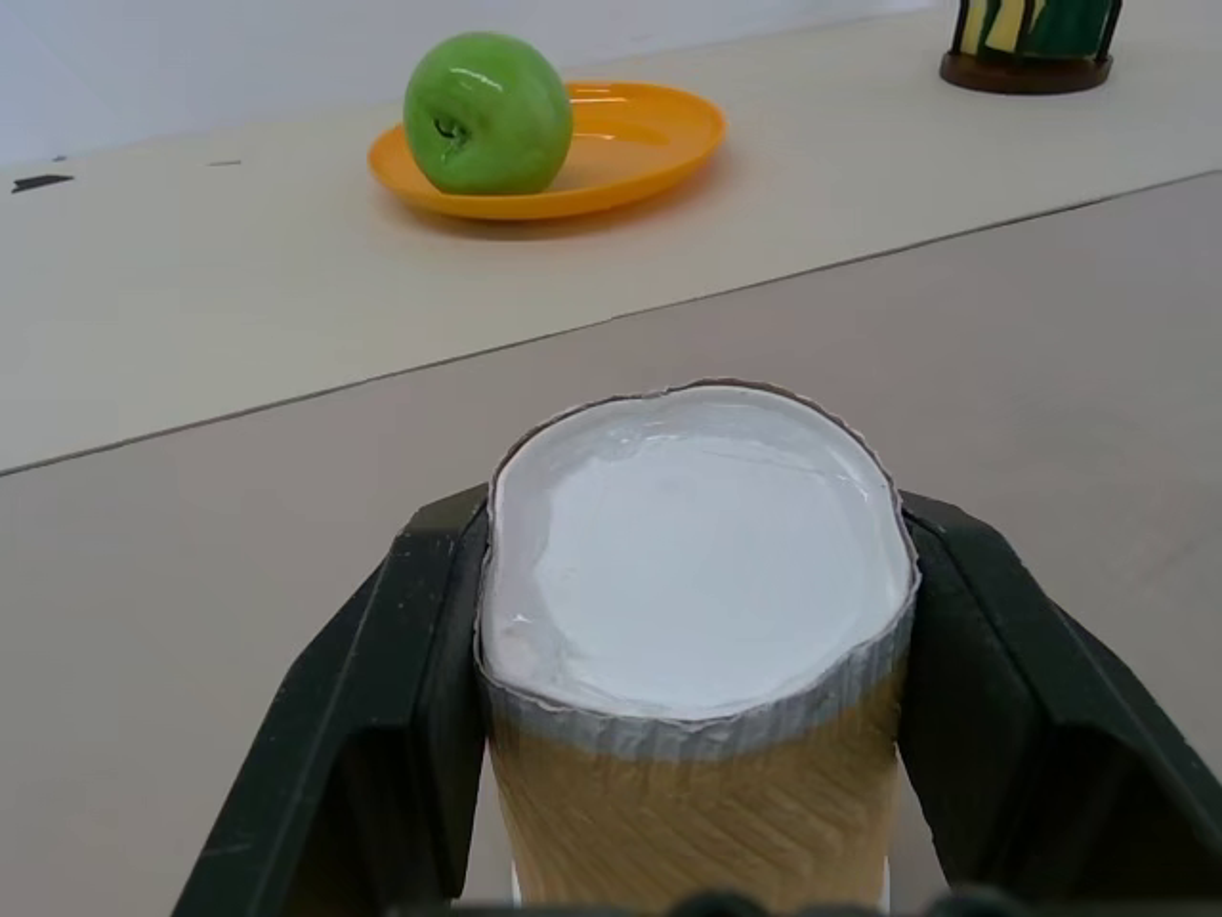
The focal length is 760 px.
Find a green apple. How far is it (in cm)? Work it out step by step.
Location: (485, 111)
Edge pixels: (403, 112), (571, 112)
Size in pixels = 571 − 403 = 168 px
Physical size ≈ 7.5 cm
Depth = focal length × physical size / size in pixels = 760 × 7.5 / 168 = 33.9 cm
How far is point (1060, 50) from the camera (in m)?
0.454
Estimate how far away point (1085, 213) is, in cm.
31.8
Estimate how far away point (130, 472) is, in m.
0.231
